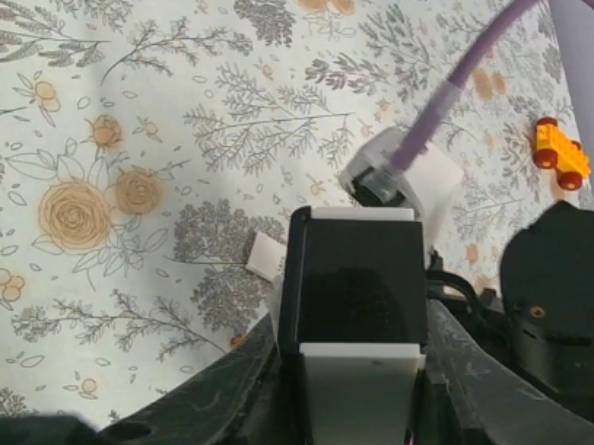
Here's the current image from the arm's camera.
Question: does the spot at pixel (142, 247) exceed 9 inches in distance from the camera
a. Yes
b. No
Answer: a.

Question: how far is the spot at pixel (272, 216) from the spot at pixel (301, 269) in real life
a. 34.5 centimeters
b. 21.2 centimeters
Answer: a.

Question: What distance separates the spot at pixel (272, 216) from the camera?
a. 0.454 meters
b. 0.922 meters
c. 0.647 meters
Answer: a.

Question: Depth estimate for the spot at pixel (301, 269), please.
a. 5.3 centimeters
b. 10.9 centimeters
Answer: b.

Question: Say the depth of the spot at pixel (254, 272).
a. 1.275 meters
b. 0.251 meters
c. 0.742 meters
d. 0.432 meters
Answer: d.

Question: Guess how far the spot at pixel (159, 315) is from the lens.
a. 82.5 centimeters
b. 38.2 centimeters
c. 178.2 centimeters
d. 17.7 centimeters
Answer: b.

